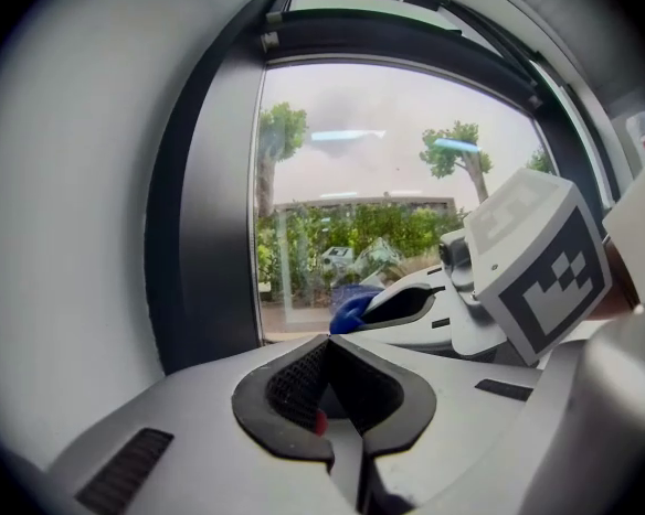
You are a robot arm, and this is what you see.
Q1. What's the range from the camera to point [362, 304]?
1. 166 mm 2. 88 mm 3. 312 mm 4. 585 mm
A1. 1.

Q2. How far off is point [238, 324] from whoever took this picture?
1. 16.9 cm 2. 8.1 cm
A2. 1.

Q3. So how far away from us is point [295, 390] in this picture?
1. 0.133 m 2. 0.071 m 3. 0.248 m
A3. 2.

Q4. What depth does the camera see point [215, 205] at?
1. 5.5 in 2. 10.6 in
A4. 1.

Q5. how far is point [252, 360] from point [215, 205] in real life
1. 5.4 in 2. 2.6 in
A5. 1.

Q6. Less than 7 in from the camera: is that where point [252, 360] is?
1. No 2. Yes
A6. 2.

